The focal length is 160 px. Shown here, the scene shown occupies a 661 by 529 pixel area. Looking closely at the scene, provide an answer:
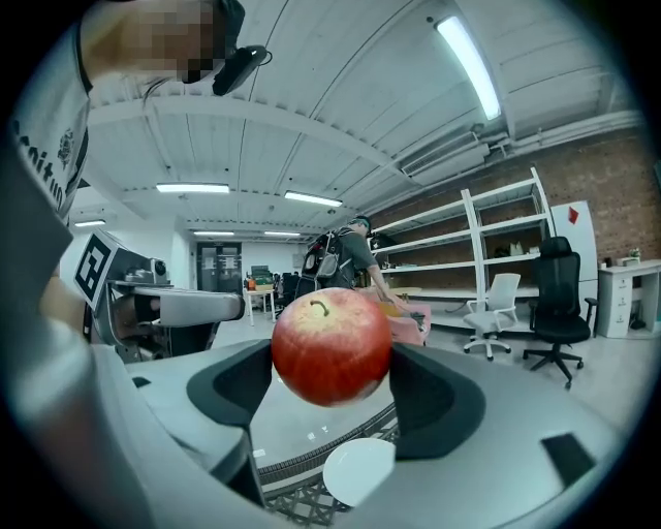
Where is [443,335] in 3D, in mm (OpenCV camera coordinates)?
(1503, 959, 1718)

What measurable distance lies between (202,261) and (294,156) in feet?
16.779

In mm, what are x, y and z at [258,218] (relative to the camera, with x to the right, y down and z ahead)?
(-2069, -1289, 4091)

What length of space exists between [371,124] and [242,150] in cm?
171.0

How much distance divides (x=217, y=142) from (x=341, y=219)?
3.756 m

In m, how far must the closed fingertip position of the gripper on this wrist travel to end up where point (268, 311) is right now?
4.695

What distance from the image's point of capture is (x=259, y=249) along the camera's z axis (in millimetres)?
5365

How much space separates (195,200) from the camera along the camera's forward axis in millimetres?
2553

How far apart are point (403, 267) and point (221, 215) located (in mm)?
4437

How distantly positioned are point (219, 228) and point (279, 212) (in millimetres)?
2016

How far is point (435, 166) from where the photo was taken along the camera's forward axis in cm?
185.8

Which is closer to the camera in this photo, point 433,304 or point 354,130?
point 354,130

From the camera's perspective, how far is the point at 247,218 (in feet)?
13.098

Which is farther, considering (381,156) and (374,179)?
(374,179)

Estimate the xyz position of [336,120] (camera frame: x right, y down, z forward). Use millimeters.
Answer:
(53, -1662, 1422)

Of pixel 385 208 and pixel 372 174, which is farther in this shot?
pixel 385 208

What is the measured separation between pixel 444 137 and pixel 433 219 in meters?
1.264

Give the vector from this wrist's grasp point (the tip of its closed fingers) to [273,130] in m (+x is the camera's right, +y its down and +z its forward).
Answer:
(-0.691, -1.647, 1.353)

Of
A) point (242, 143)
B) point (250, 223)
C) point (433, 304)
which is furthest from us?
point (250, 223)

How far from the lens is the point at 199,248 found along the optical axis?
4.638 m

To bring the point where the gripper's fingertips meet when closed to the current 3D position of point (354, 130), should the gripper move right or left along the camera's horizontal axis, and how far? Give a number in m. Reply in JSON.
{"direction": "right", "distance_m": 0.297}

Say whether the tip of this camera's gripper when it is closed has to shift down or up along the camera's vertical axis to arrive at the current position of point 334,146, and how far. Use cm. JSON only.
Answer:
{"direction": "up", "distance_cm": 167.6}

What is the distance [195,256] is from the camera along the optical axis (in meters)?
4.548

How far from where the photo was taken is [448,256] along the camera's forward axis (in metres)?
2.226

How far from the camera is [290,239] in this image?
5.490 meters

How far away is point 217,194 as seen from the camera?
100.63 inches

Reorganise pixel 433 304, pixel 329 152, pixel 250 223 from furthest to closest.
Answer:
pixel 250 223, pixel 433 304, pixel 329 152
